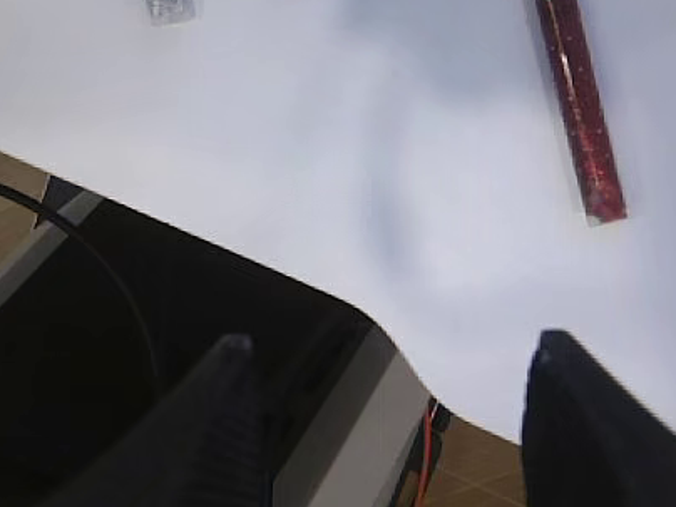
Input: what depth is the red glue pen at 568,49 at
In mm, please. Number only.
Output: 276
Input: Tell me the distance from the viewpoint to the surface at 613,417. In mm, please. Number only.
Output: 92
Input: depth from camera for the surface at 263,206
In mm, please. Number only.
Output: 322
